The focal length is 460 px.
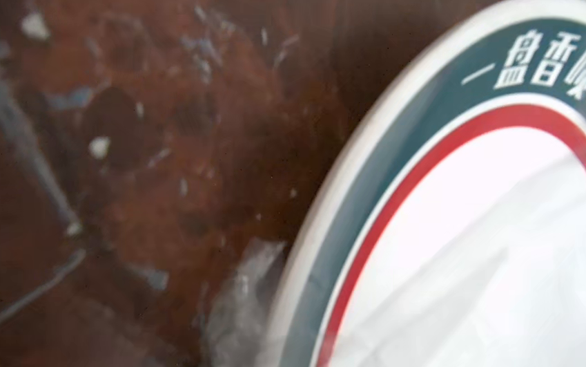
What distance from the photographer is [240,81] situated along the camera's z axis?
82 millimetres

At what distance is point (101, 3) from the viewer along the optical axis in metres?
0.07

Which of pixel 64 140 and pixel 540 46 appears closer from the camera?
pixel 64 140

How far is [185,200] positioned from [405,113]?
4.5cm

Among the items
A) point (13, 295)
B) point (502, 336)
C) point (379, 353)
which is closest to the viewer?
point (13, 295)

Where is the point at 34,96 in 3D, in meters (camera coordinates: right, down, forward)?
(-0.034, -0.010, 0.062)

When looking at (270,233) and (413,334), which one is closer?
(270,233)

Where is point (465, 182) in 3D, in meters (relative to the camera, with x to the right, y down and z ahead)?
(0.042, 0.000, 0.116)

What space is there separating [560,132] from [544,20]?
35mm

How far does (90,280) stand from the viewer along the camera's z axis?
0.224ft

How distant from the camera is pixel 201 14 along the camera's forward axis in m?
0.08

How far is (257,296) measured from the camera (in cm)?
8.7

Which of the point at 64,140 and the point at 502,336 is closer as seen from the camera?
the point at 64,140

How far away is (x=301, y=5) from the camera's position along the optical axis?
0.09m

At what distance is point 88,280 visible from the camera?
0.223 ft

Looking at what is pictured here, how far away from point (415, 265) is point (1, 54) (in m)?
0.09

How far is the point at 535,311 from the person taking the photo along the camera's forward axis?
0.458 ft

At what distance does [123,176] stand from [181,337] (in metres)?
0.03

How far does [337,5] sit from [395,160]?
29 mm

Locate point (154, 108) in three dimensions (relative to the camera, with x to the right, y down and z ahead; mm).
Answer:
(-21, -10, 72)

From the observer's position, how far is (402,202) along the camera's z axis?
10.4 cm

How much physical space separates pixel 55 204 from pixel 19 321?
16 millimetres

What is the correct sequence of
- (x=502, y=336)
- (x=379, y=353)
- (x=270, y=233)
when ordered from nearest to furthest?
(x=270, y=233) → (x=379, y=353) → (x=502, y=336)
